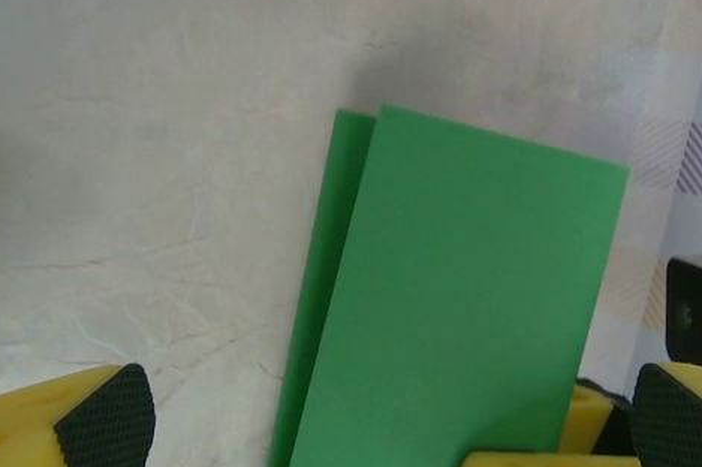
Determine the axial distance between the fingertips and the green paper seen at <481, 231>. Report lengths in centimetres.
Roughly 8.3 cm.
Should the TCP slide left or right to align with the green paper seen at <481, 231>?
I'm going with right.
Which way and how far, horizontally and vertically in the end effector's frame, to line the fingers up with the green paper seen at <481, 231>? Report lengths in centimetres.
Go 2.8 cm to the right and 2.1 cm down.
